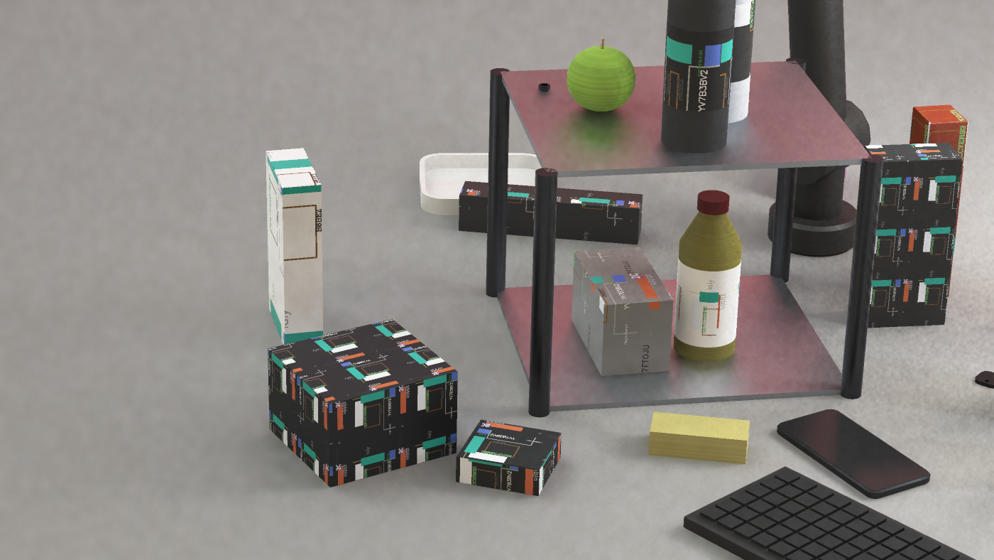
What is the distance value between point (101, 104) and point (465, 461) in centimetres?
100.7

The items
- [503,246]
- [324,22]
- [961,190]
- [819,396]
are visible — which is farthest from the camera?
[324,22]

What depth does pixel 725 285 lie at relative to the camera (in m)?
2.283

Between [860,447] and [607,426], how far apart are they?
0.755ft

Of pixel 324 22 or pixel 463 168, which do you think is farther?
pixel 324 22

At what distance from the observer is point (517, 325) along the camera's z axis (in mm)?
2375

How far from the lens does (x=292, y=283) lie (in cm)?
229.9

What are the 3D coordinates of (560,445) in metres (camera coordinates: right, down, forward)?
(0.056, 0.147, 2.139)

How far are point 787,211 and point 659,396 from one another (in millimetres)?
312

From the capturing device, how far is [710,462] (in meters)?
2.146

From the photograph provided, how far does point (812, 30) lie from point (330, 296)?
56.4 cm

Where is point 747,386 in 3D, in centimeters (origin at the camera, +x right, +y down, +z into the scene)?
(23.6, 10.0, 226.8)

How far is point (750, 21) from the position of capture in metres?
2.211

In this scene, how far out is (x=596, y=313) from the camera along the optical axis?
2283 mm

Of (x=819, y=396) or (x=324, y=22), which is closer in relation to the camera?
(x=819, y=396)

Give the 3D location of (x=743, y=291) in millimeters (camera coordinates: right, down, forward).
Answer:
(252, 11, 2459)

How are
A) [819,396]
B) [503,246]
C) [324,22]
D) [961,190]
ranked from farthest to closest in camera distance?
[324,22] → [961,190] → [503,246] → [819,396]

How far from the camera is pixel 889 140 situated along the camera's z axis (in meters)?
2.861

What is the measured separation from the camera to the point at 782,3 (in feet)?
10.873

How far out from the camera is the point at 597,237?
257.4 centimetres

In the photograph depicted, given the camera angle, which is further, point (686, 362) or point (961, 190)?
point (961, 190)

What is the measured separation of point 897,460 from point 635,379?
272mm

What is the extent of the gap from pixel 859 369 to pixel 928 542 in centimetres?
28.7
